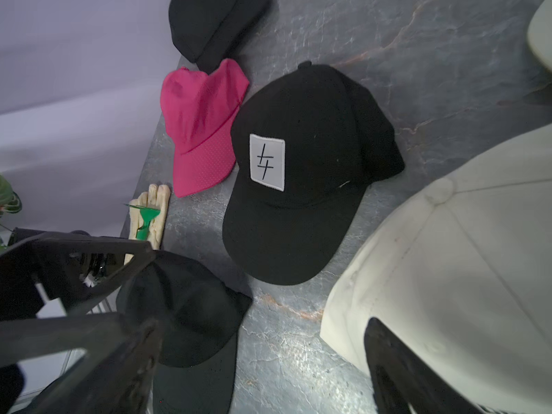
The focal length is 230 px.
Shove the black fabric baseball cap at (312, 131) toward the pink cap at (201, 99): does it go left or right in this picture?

Left

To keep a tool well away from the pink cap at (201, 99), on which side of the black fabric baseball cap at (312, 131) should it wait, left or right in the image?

Right

